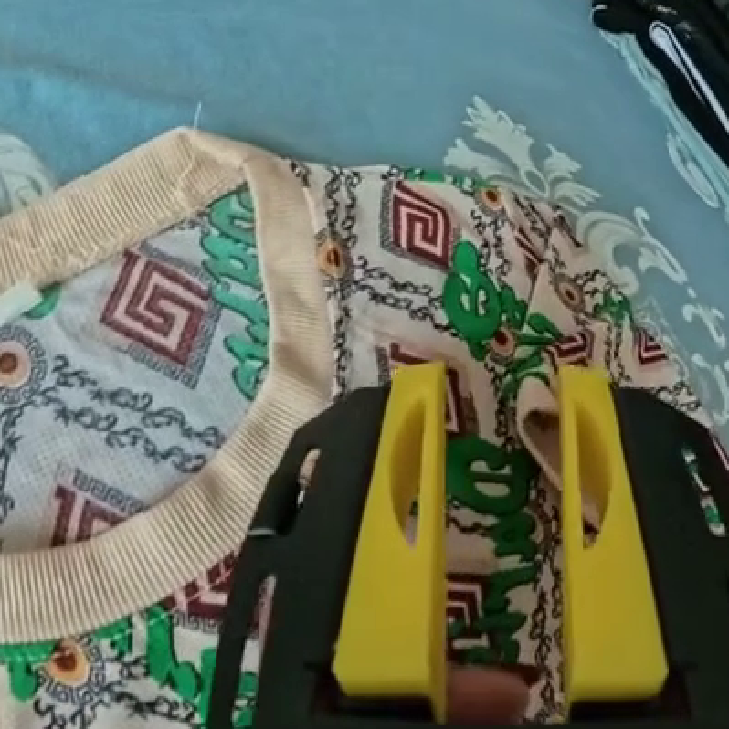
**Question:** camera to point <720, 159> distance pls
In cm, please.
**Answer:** 49.9 cm

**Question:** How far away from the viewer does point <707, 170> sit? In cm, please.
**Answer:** 51.5 cm

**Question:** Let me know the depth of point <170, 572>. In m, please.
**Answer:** 0.161 m

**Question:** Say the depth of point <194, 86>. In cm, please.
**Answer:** 24.9 cm

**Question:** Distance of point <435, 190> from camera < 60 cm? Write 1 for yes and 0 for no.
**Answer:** 1

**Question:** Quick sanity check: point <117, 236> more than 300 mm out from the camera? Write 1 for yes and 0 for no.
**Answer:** 0

